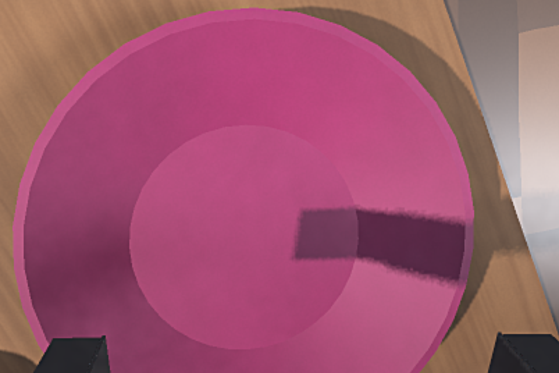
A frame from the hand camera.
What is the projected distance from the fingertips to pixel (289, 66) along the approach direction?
7.1cm
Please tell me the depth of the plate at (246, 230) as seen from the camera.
16.7cm
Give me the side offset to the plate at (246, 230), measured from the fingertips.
Left: 0.9cm
